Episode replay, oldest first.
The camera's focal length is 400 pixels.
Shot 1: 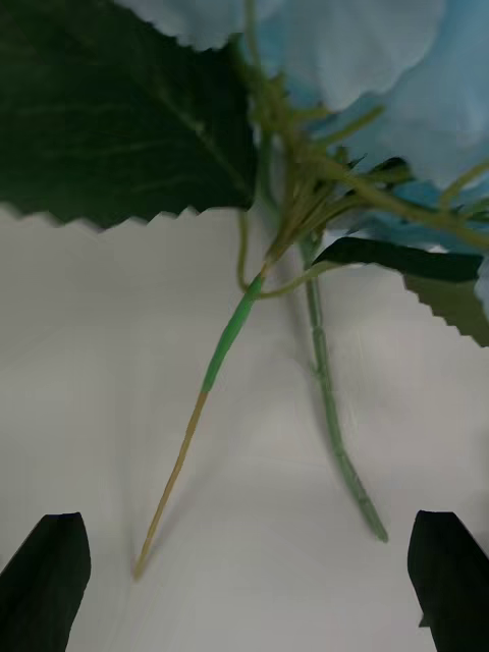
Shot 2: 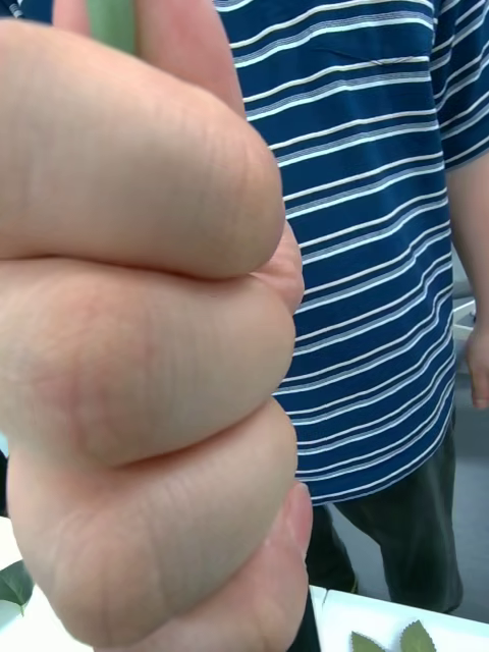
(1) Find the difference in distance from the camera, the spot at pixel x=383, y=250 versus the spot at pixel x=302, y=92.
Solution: 0.048 m
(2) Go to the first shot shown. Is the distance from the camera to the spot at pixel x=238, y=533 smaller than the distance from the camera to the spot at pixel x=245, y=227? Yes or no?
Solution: no
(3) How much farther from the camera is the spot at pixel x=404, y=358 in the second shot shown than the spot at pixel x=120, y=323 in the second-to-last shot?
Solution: 0.211 m
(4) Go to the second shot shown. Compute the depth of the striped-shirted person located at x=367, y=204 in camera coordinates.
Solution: 0.317 m
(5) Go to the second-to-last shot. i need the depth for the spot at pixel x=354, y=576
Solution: 0.221 m
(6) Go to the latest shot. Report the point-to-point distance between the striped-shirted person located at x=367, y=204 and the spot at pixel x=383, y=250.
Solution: 0.041 m
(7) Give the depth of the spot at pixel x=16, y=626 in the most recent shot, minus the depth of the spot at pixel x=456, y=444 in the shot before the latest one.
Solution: 0.250 m
